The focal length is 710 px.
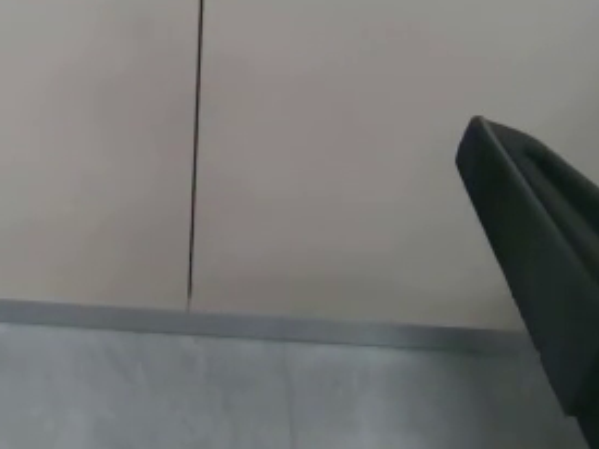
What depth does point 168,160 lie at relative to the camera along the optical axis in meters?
0.62

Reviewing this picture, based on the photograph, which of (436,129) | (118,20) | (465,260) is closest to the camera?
(118,20)

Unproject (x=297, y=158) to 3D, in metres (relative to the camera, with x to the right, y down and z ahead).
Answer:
(-0.004, -0.058, 0.627)

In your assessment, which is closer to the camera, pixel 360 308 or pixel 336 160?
pixel 336 160

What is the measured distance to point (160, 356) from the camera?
84.9cm

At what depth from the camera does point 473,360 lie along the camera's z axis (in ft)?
3.01

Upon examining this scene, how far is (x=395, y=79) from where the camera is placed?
576 millimetres

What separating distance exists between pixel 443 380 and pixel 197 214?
390mm

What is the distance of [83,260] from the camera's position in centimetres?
70.1

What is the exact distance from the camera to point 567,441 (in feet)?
2.82

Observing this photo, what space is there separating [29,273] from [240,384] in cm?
28.3

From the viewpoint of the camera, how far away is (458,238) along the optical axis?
0.71 m

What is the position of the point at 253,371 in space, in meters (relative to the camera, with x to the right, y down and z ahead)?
(-0.058, 0.173, 0.856)

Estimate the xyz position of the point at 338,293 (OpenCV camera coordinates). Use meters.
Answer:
(0.036, 0.070, 0.762)

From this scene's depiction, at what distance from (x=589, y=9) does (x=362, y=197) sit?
23.0 cm

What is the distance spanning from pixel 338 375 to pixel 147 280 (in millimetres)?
272

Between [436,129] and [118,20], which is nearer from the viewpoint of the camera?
[118,20]

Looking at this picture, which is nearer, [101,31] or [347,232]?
[101,31]

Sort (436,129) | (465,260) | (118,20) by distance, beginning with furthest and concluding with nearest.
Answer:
1. (465,260)
2. (436,129)
3. (118,20)

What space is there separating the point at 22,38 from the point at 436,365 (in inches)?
24.36

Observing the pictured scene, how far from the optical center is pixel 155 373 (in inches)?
32.73

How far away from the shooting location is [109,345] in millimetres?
847

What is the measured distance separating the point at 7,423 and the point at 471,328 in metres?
0.51
